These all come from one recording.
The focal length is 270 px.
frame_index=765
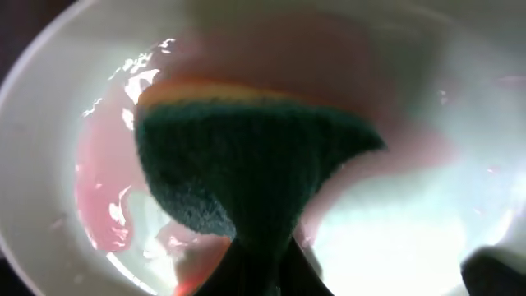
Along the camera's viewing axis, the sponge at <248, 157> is 0.08 m out.
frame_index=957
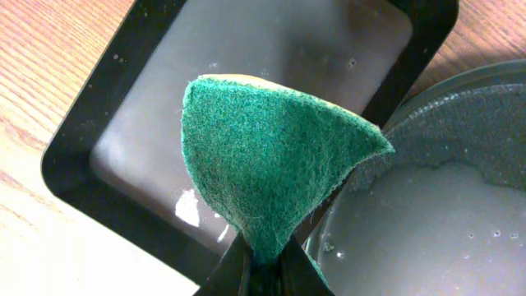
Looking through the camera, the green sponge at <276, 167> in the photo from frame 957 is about 0.07 m away.
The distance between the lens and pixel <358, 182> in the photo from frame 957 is 0.22 m.
